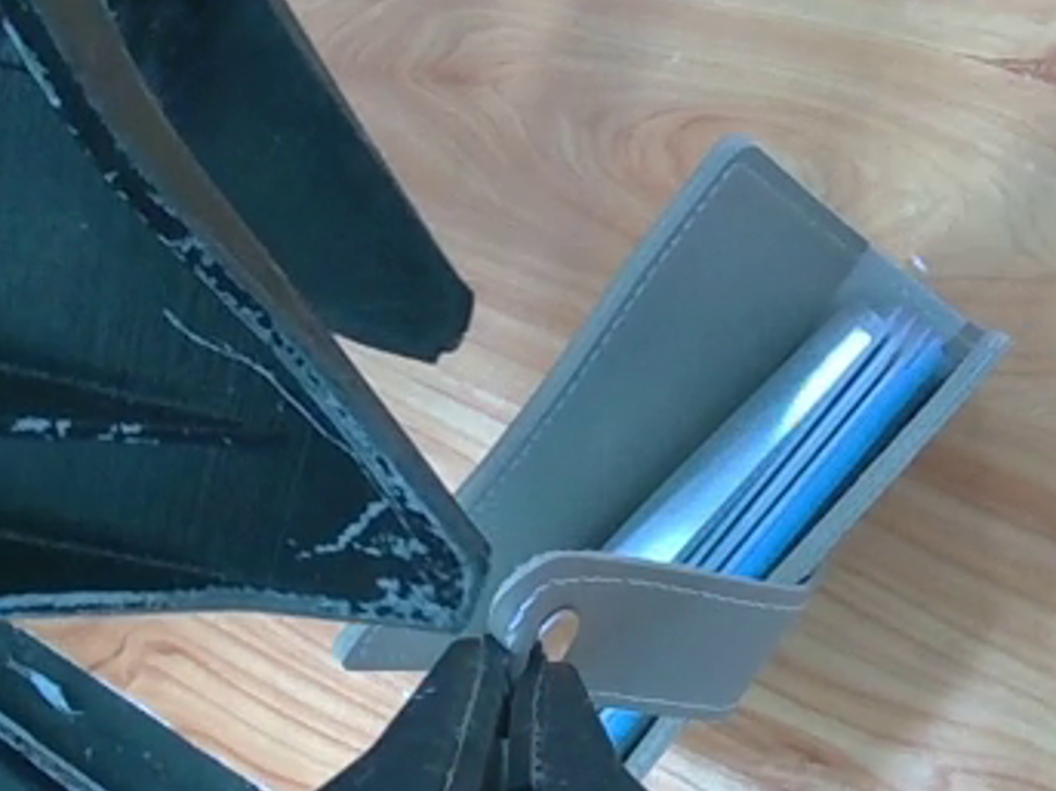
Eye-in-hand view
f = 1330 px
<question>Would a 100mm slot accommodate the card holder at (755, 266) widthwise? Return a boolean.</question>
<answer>true</answer>
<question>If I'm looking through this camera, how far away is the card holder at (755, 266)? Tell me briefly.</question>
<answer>The estimated depth of the card holder at (755, 266) from the camera is 194mm.</answer>
